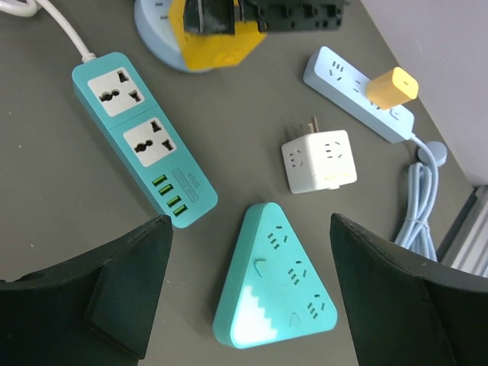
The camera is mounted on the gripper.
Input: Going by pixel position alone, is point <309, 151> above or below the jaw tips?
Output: Above
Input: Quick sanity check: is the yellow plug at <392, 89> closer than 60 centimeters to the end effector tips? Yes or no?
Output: Yes
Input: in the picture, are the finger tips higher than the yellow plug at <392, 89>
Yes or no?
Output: No
